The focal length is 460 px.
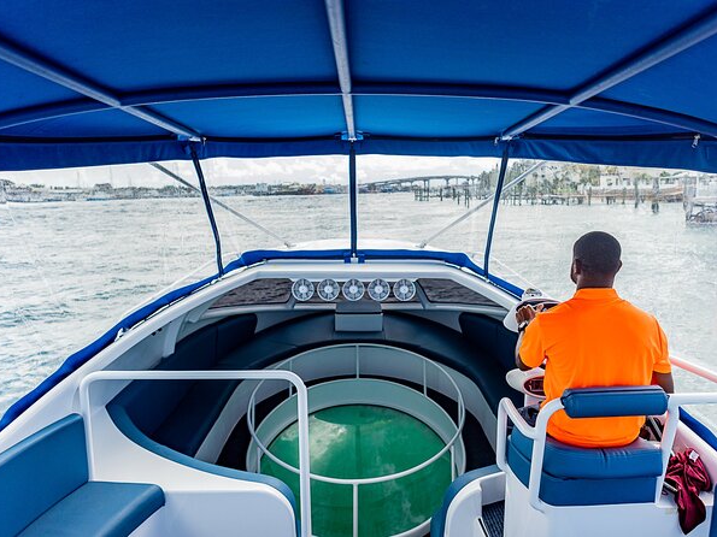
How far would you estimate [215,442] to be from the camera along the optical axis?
10.4 feet

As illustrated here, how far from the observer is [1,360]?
9.24m

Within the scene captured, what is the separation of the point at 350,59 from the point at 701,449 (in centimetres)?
202

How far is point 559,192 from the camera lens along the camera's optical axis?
4181mm

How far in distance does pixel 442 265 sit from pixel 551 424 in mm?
2449

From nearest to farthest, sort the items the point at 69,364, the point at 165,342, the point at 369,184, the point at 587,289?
the point at 587,289
the point at 69,364
the point at 165,342
the point at 369,184

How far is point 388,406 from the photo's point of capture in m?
4.08

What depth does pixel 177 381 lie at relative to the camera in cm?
315

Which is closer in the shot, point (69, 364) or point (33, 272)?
point (69, 364)

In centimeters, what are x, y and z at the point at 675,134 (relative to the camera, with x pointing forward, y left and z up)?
(218, -155, 66)

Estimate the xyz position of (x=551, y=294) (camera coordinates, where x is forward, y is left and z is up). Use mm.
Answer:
(3102, -1331, -179)

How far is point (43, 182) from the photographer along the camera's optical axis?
3262mm

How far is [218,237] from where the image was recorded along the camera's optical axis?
159 inches

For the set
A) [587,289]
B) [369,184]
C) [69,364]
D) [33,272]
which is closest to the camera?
[587,289]

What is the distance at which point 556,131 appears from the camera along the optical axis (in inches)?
110

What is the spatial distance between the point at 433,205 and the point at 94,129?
2.55m

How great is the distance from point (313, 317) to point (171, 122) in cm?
258

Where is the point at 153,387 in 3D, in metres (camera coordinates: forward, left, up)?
(2.80, 1.24, -0.72)

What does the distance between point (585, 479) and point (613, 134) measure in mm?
1903

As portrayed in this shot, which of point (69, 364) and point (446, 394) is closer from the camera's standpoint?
point (69, 364)

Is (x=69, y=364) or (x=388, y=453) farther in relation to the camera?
(x=388, y=453)

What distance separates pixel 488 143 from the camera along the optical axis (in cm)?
331

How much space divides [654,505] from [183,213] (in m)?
4.12
